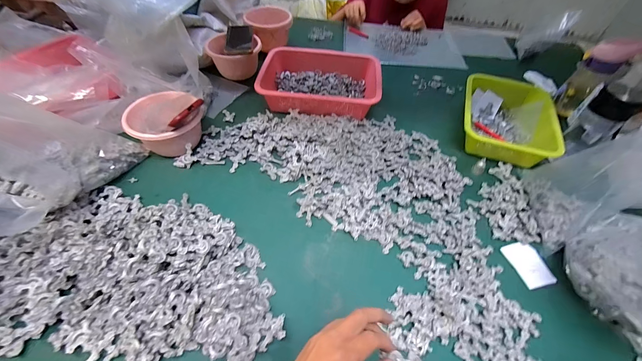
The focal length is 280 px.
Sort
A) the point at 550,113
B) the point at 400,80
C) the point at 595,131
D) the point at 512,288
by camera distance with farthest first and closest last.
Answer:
the point at 400,80, the point at 550,113, the point at 595,131, the point at 512,288

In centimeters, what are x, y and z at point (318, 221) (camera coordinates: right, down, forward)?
(-0.6, 7.6, 51.0)

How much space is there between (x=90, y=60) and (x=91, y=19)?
1.041 ft

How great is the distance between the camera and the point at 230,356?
369 millimetres

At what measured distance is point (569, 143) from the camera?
0.575 metres

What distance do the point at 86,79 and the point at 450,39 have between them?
44.64 inches

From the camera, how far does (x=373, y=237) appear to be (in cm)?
49.1

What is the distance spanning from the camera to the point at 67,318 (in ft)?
1.268

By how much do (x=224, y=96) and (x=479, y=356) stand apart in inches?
30.94

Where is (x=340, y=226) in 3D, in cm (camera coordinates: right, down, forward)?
(3.6, 8.4, 50.4)

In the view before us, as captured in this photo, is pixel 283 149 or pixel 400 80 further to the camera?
pixel 400 80

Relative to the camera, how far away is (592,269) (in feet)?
1.324

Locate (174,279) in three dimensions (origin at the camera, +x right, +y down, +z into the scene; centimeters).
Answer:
(-20.9, 14.1, 39.1)

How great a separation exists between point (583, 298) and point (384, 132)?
0.456 metres

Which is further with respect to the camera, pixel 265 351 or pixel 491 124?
pixel 491 124

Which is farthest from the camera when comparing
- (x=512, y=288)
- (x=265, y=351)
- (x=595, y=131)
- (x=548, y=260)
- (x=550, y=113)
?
(x=550, y=113)

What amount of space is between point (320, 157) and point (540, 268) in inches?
17.14

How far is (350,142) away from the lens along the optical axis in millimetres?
605

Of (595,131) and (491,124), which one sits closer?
(595,131)

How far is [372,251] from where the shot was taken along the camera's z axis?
1.573 ft

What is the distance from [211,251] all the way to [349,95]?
1.728 ft

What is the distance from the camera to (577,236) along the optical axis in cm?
45.9

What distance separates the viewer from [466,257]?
0.462 m
